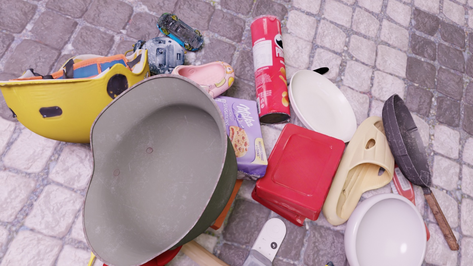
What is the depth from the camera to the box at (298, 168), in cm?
64.2
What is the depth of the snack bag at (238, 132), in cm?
64.4
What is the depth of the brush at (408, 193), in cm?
71.7
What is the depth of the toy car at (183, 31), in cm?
73.8
